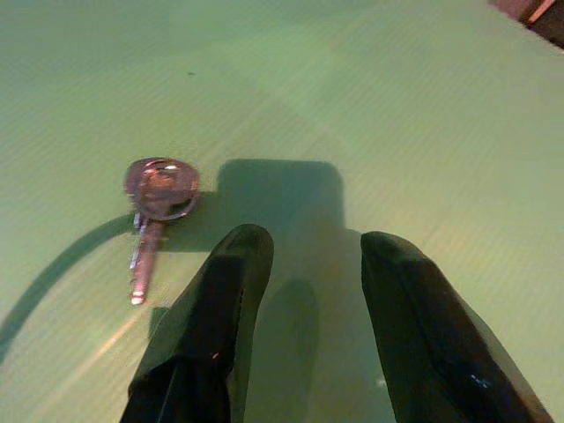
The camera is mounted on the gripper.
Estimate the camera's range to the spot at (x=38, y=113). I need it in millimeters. The depth is 125 mm.
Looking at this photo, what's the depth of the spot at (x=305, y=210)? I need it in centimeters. 12.0 cm from the camera.
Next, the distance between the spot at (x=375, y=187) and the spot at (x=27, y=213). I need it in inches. About 4.5 in, straight-line.
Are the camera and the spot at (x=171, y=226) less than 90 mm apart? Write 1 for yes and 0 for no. 0
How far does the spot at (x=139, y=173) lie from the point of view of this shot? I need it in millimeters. It's roughly 118 mm from the lens.
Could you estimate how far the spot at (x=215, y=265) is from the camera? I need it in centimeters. Around 7.7 cm.
